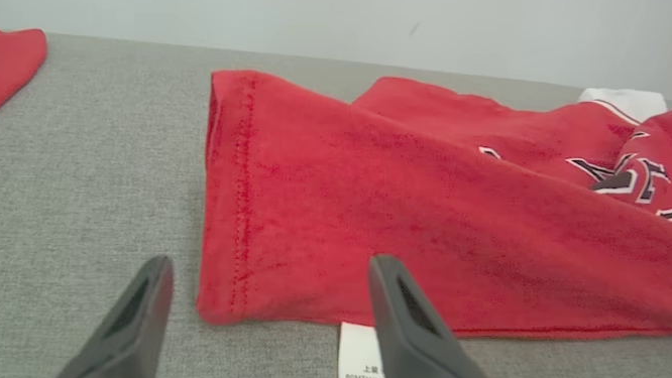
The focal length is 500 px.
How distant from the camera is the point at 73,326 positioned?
15.6 cm

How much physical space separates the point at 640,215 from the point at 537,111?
0.178 meters

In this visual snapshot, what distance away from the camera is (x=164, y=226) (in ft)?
0.662

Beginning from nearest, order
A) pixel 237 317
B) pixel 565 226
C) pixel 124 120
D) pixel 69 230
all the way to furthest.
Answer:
pixel 237 317 < pixel 69 230 < pixel 565 226 < pixel 124 120

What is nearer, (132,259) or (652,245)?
(132,259)

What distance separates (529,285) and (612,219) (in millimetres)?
45

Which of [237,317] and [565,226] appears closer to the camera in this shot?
[237,317]

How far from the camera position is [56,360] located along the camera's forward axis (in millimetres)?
146

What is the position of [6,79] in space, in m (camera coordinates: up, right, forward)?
(0.065, -0.190, 0.265)

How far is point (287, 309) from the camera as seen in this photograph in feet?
0.570

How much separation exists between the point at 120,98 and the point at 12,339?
0.570 feet

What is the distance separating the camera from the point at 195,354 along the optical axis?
161 millimetres

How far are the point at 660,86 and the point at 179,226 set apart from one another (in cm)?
79.1

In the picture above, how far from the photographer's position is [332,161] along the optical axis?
186mm

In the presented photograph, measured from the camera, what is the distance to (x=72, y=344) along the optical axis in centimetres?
15.1

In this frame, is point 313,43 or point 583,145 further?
point 313,43

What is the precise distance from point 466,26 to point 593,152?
0.357m

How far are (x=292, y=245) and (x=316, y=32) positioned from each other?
479 millimetres

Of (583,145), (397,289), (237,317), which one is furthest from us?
(583,145)

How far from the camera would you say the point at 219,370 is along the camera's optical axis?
6.26 inches

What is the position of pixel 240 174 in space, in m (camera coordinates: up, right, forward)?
(0.005, -0.034, 0.173)

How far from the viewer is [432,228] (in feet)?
0.630

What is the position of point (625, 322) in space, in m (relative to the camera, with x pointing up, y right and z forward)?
(-0.055, 0.117, 0.215)
